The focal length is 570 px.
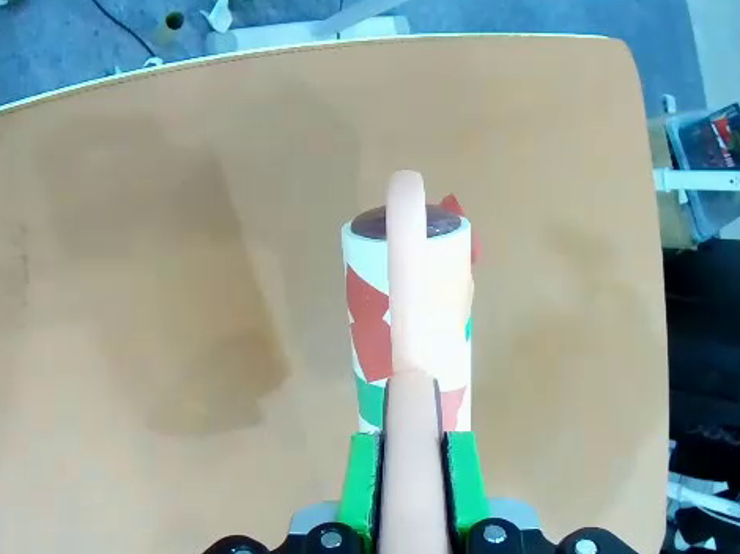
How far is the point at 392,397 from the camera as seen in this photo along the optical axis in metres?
0.153

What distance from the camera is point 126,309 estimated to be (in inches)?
7.44

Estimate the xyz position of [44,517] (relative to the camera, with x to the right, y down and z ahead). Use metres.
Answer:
(-0.122, 0.086, 0.174)

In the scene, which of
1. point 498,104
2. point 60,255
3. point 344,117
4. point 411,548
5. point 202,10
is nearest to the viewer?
point 411,548

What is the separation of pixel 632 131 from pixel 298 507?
37.7cm

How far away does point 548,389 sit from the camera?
1.279 feet

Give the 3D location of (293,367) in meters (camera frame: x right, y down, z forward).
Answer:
(-0.033, 0.038, 0.241)

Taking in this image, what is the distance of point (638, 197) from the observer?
448 mm

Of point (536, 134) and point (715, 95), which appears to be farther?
point (715, 95)

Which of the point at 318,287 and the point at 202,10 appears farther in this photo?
the point at 202,10

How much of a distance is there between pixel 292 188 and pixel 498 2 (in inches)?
61.48

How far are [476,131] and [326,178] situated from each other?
0.100 m

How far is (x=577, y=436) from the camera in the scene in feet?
1.440

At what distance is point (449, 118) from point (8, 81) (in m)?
0.861

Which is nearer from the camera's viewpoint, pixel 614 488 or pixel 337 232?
pixel 337 232

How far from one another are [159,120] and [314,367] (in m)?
0.124

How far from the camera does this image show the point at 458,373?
181 mm

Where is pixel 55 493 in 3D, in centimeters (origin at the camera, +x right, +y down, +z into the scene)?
(-11.6, 7.6, 17.6)

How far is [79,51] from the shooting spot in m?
0.872

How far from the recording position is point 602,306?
0.428 meters

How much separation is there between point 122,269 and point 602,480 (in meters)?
0.485

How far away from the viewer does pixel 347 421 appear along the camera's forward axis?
0.867 ft

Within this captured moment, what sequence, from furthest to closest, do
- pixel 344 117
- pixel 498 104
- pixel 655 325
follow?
pixel 655 325, pixel 498 104, pixel 344 117
